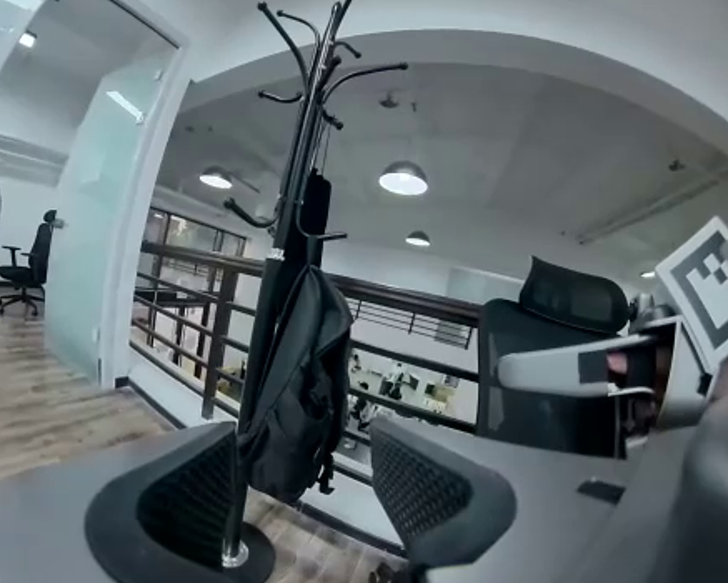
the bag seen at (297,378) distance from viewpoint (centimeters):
37.3
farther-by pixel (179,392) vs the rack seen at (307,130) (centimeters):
67.4
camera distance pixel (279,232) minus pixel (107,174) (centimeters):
-47.6
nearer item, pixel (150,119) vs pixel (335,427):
pixel (335,427)
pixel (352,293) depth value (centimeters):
90.8
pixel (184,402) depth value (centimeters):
110.9
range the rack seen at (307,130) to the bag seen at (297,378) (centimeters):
49.5
